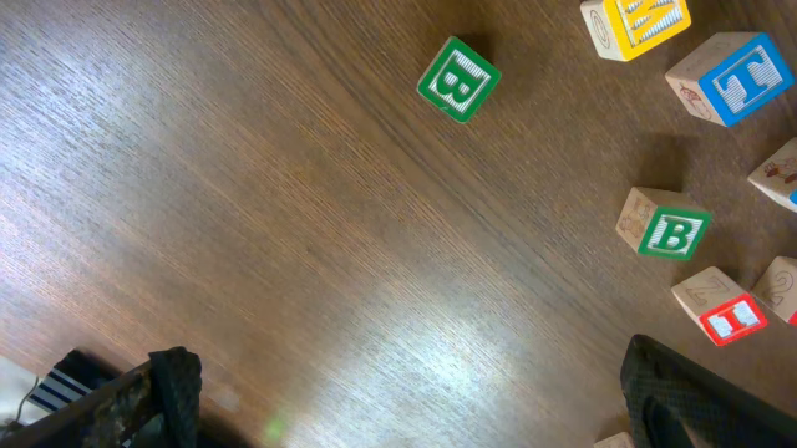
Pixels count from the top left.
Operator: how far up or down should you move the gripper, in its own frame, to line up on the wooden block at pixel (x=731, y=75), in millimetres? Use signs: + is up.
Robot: 53
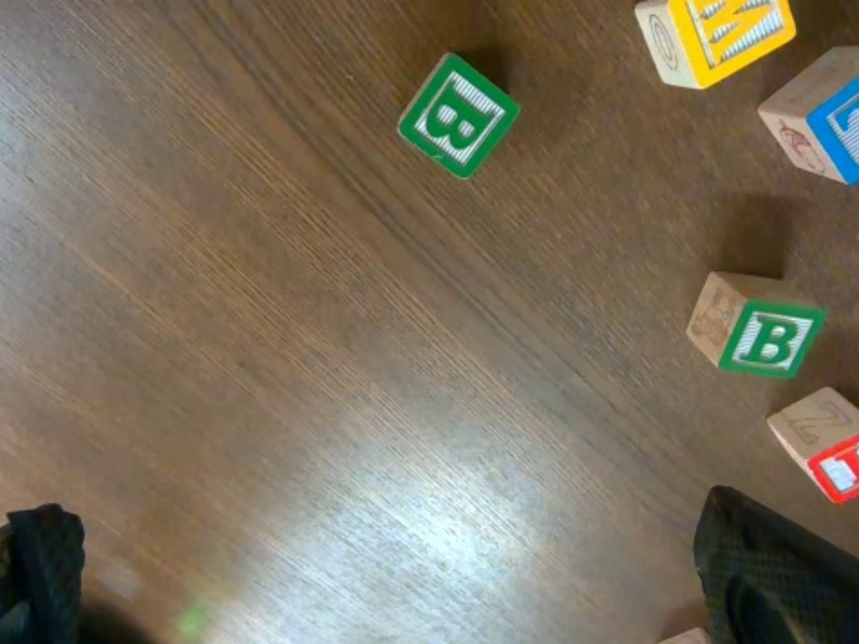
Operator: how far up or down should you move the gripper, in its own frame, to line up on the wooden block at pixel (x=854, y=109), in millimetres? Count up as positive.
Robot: 53
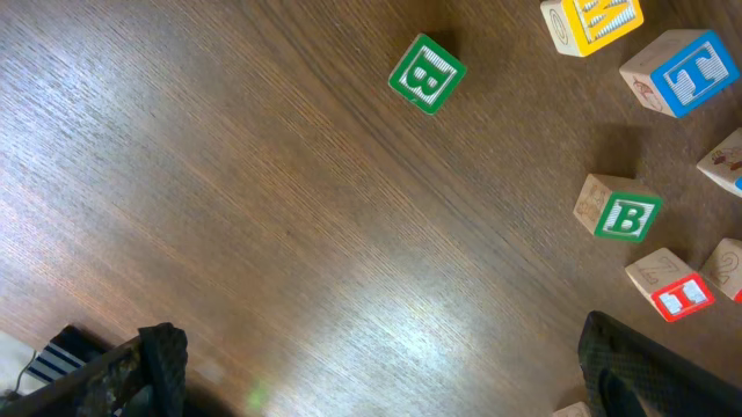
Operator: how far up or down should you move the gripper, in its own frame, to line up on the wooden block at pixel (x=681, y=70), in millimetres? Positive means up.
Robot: 53
